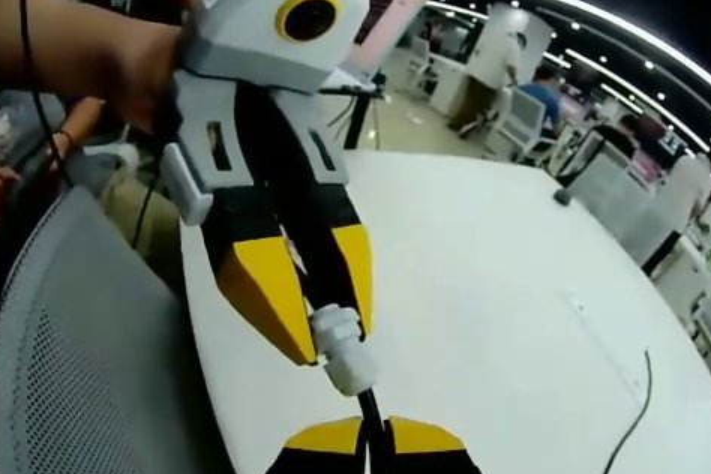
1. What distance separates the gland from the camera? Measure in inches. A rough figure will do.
4
